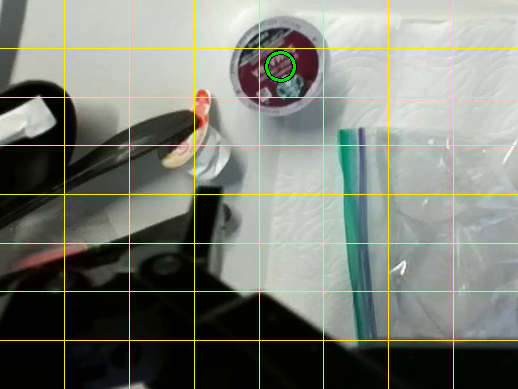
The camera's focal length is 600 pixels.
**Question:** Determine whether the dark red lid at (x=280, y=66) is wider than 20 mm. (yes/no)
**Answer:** Yes.

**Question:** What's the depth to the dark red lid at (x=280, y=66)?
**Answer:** Its depth is about 294 mm.

